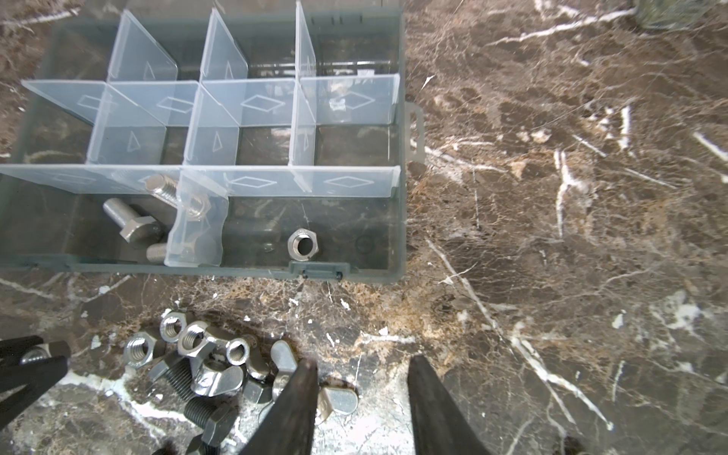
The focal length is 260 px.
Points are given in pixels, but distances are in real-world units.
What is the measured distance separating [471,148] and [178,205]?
0.229 metres

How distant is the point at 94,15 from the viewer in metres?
0.284

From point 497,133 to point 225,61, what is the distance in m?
0.240

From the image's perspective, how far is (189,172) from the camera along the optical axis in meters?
0.172

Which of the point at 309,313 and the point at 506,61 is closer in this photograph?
the point at 309,313

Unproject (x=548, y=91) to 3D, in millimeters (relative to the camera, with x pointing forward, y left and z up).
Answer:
(231, -167, 113)

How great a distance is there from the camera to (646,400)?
0.178 meters

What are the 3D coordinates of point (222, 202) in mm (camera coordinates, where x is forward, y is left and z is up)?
(214, 118, 18)

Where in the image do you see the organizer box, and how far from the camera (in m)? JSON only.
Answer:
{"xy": [243, 272], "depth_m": 0.164}

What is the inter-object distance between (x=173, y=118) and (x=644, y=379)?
421 millimetres

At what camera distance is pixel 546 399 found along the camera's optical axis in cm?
18.2

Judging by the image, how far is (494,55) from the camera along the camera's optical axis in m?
0.242

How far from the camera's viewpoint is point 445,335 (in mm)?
195

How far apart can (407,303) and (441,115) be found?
0.519 ft

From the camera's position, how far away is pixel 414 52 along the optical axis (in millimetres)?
249

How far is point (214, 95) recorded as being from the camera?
0.646ft

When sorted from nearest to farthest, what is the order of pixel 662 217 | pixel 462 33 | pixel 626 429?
1. pixel 626 429
2. pixel 662 217
3. pixel 462 33

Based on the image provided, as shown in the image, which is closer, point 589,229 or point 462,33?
point 589,229
